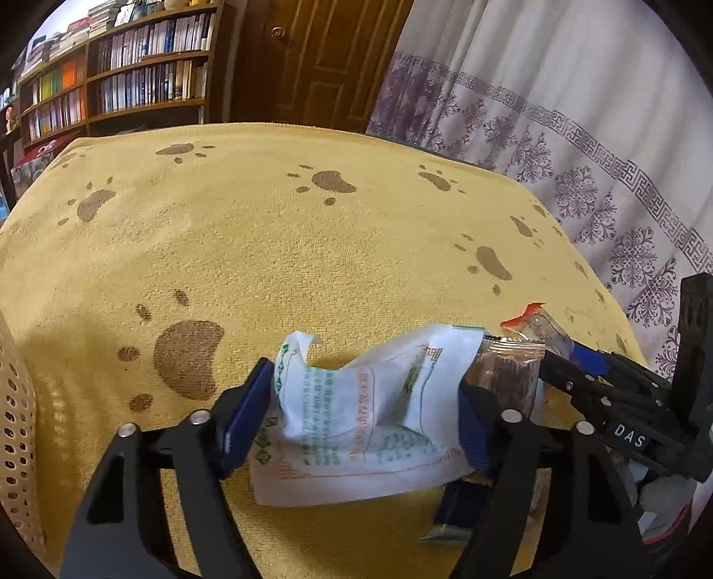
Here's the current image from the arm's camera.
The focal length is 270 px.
The distance between the camera and point (402, 387) comes out to 0.097 metres.
Given point (265, 323) and point (271, 203), the farther one from the lens is point (271, 203).
Looking through the camera, point (293, 127) is about 0.306 metres away.
Of point (444, 175) and point (287, 195), the camera is farther from point (444, 175).
